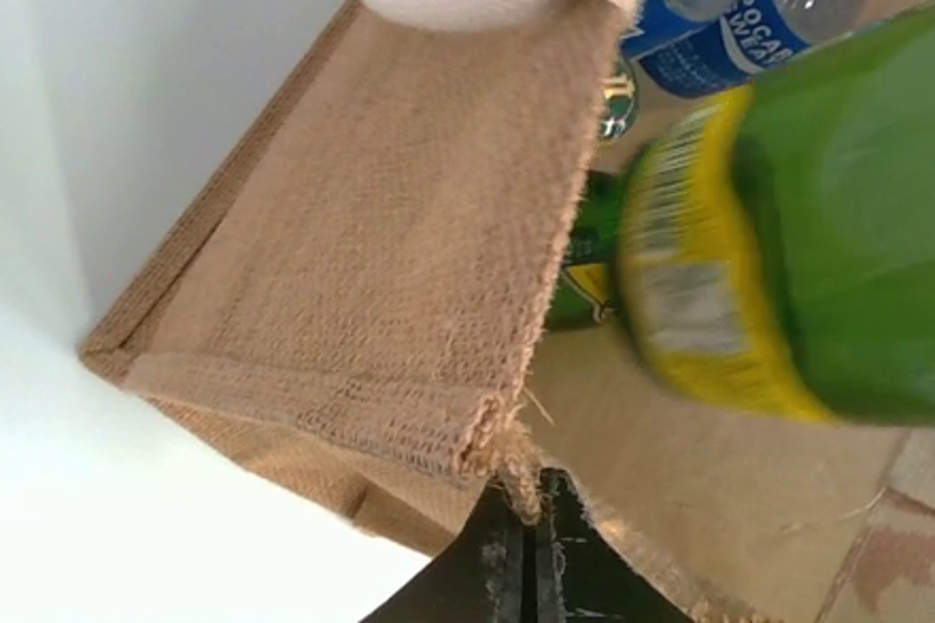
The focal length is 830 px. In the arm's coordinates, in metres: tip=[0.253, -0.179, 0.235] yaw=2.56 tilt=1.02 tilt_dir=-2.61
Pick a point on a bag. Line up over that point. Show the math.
Bag: at (385, 271)
Where the gripper would land: (219, 423)
Error right in the image: about -0.016 m (as if seen from straight overhead; perspective puts the point's pixel right of the landing spot)
Error up in the image: about 0.039 m
Image right, in the arm's axes = (cos(yaw), sin(yaw)) = (cos(2.56), sin(2.56)) = (-0.836, 0.549)
Image up, in the arm's axes = (-sin(yaw), cos(yaw)) = (-0.549, -0.836)
Move = error right * image right + error up * image up = -0.016 * (-0.836, 0.549) + 0.039 * (-0.549, -0.836) = (-0.008, -0.041) m
Target = tip + move = (0.253, -0.179) + (-0.008, -0.041) = (0.245, -0.220) m
Distance to move = sqrt((-0.008)^2 + (-0.041)^2) = 0.042 m
Lined up before moving (within 0.02 m)? 0.042 >= 0.02, so no
